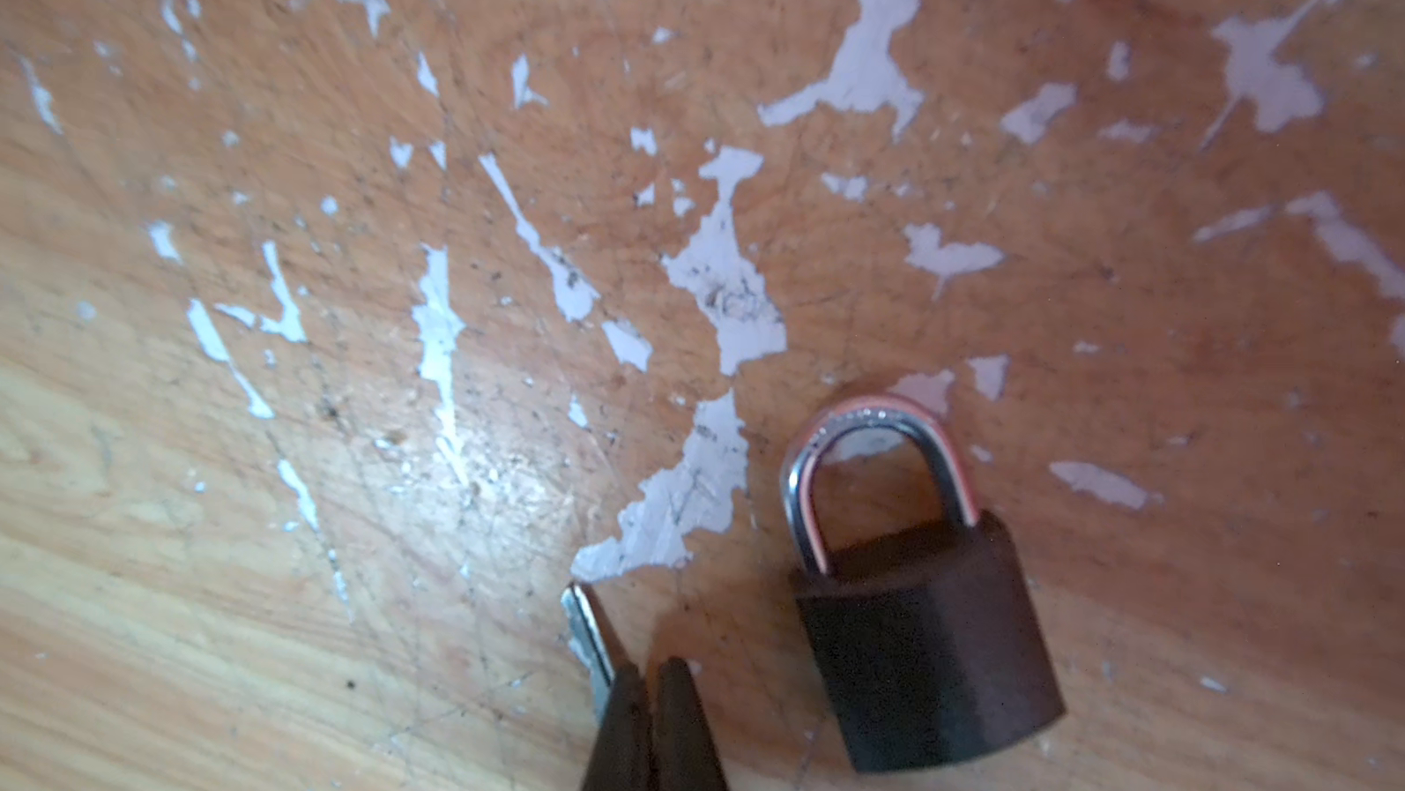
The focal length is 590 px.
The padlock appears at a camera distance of 3.3 inches.
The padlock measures 1.2 inches across.
